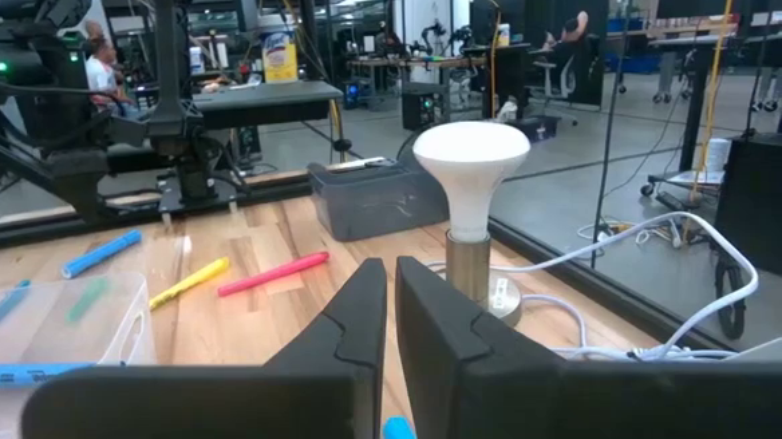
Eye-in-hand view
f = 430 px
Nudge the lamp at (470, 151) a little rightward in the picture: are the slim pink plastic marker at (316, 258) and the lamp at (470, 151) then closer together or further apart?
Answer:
further apart
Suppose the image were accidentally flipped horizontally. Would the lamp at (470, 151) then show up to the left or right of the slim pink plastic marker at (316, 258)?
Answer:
left
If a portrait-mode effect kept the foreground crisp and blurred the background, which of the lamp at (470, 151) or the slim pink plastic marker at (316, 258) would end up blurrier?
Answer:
the slim pink plastic marker
